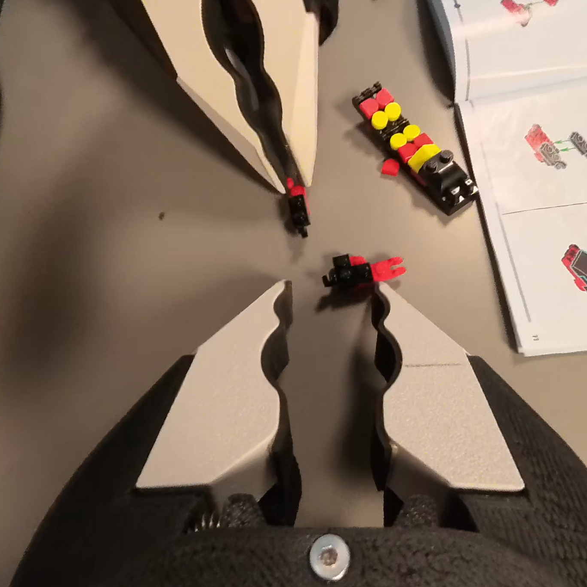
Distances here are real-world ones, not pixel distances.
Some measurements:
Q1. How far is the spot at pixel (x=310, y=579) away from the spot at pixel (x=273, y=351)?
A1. 61mm.

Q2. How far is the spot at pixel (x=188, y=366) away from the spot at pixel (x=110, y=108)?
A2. 216mm.

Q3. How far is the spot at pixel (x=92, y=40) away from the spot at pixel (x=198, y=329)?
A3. 233mm.

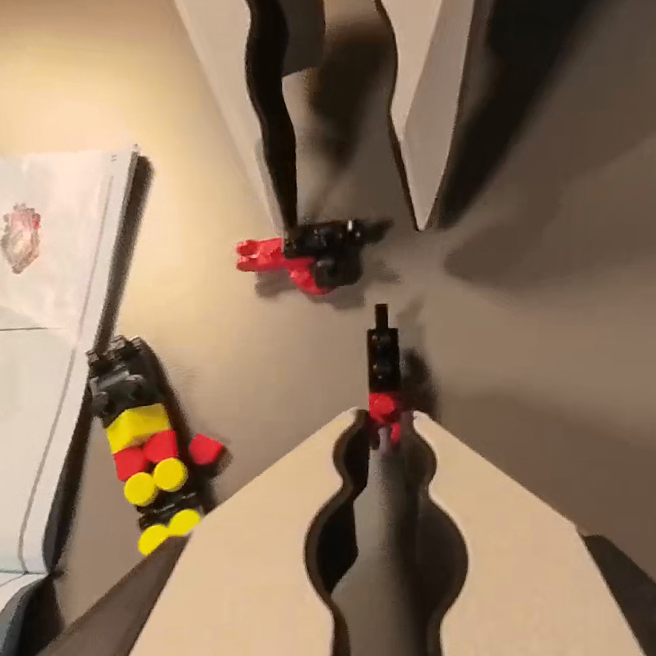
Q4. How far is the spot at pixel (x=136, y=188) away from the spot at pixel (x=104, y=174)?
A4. 10mm.

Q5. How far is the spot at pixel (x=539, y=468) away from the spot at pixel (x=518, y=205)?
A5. 76mm.

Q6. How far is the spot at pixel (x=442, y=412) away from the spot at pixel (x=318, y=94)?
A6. 115mm.

